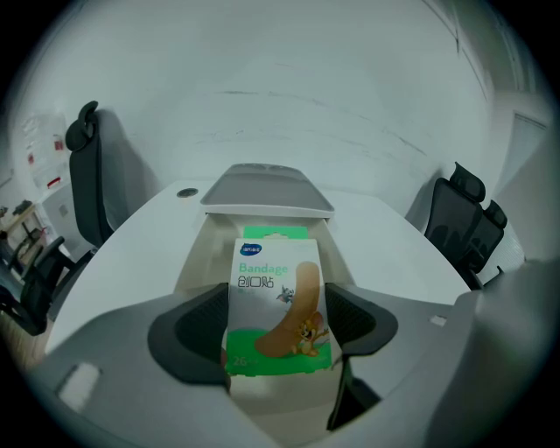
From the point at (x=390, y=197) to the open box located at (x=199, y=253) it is 0.85 m.
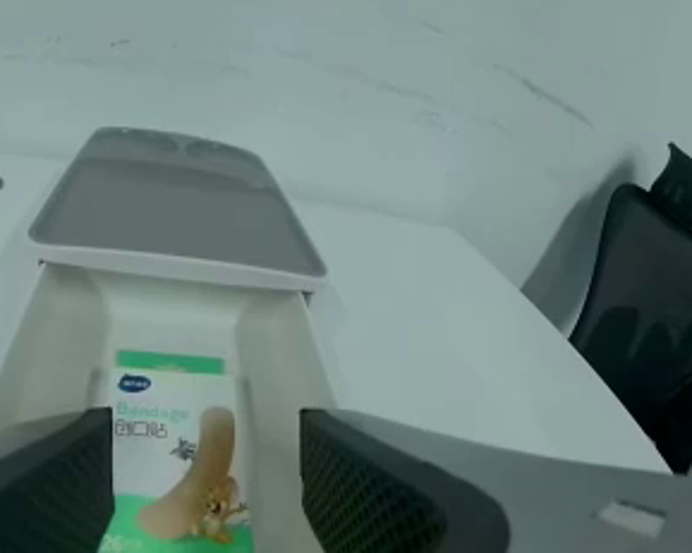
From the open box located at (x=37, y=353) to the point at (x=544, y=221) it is 1.01 m.
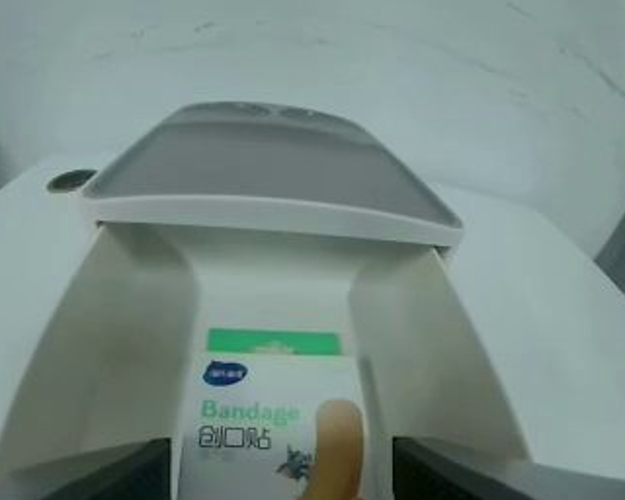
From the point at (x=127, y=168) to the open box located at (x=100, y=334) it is 0.09 m.
